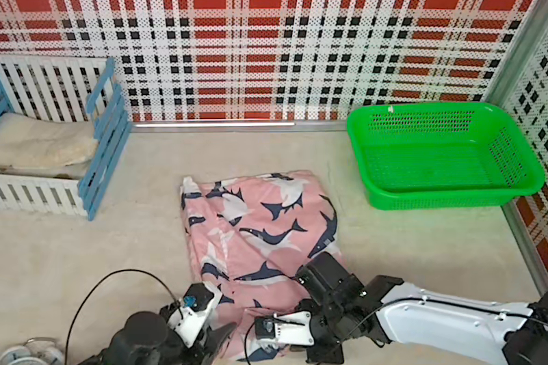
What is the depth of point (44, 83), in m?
1.14
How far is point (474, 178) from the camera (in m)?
1.13
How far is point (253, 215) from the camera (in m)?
1.07
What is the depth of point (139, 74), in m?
1.19
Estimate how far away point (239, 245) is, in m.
1.00
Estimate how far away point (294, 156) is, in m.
1.20
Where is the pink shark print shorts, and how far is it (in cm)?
(250, 238), 103.2 cm
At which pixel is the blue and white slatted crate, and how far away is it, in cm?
(39, 131), 117.5 cm
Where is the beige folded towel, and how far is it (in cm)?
(14, 142), 114.0 cm
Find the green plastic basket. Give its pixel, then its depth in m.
(424, 156), 1.183 m
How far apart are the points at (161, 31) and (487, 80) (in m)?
0.77
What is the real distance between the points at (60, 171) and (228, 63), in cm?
45.2
